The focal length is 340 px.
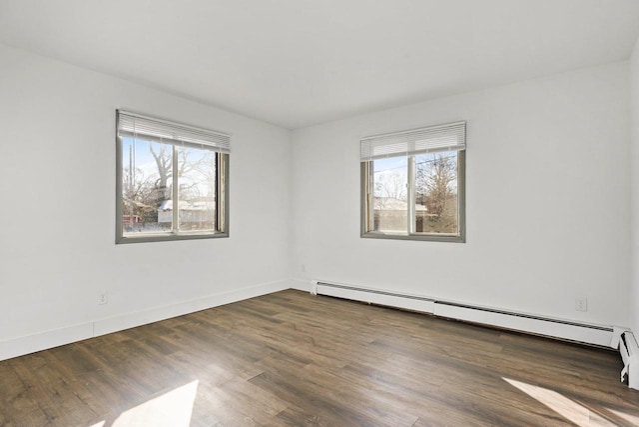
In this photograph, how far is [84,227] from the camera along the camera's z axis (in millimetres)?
3209

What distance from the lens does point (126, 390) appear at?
227cm

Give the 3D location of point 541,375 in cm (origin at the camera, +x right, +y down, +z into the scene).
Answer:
(163, 119, 248)

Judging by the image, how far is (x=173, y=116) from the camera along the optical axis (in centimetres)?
390

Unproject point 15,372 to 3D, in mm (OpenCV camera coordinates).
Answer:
(-2259, 1180, 2514)

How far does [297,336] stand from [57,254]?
2.31 metres

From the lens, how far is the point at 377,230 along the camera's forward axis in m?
4.67

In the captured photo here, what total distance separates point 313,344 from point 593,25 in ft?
10.9

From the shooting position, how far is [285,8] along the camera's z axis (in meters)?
2.25

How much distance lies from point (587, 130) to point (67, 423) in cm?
452

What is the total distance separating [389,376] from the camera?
8.10ft

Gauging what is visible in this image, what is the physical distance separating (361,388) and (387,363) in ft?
1.54

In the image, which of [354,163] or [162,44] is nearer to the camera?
[162,44]

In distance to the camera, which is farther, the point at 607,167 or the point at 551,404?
the point at 607,167

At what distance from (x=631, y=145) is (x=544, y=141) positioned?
0.64m

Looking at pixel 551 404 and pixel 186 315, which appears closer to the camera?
pixel 551 404

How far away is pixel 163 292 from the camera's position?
3828mm

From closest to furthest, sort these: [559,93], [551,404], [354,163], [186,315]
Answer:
[551,404]
[559,93]
[186,315]
[354,163]

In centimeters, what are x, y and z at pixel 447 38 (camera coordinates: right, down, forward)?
(100, -136, 264)

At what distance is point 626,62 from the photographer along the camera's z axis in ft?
9.75

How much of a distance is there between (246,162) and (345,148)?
1.44 meters

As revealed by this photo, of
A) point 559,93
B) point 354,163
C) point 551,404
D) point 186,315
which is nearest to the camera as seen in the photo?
point 551,404

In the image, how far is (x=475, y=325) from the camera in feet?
12.0
